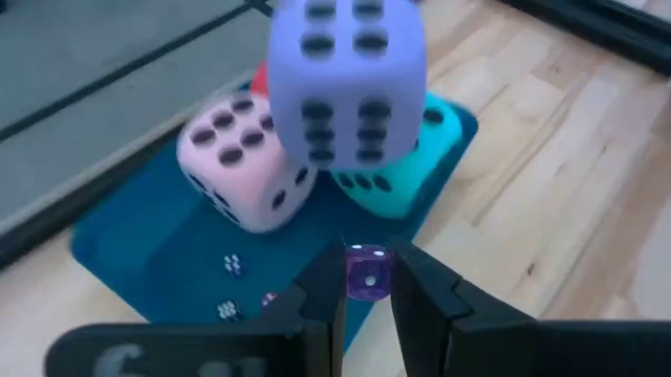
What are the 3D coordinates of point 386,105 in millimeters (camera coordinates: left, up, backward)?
(-24, 42, -166)

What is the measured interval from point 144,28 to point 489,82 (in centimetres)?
200.9

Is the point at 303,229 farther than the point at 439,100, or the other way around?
the point at 303,229

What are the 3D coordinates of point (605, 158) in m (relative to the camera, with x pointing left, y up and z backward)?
(-0.263, 0.033, -0.330)

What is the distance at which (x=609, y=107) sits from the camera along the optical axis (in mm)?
365

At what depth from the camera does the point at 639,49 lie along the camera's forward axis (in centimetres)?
39.5

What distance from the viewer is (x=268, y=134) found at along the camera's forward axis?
0.773 feet

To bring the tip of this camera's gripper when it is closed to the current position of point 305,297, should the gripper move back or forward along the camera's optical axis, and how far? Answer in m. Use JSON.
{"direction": "back", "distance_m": 0.043}

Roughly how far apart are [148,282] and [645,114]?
0.51 metres

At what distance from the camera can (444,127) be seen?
9.60 inches

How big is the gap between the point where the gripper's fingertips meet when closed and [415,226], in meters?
0.16

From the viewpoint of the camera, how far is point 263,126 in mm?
240

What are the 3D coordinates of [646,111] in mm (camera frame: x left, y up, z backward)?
(-332, 87, -361)

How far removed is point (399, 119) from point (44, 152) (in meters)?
1.73

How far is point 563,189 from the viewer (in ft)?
1.02

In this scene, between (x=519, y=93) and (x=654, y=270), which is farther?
(x=519, y=93)

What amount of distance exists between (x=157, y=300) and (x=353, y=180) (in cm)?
17.6

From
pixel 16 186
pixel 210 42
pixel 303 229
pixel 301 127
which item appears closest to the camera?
pixel 301 127

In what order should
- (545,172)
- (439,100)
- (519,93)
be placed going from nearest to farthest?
(439,100)
(545,172)
(519,93)

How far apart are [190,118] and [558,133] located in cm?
37.1

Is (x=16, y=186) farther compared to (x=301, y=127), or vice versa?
(x=16, y=186)

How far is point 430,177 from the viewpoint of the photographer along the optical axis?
0.24 meters

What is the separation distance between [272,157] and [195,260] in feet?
0.38

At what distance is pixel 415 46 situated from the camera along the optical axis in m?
0.16

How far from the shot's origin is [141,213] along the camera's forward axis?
0.25 meters

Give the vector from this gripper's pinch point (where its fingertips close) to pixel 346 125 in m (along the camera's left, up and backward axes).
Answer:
(0.006, 0.054, -0.069)

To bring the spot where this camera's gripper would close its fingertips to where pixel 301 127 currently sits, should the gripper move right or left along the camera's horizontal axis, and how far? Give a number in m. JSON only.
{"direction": "left", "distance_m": 0.029}
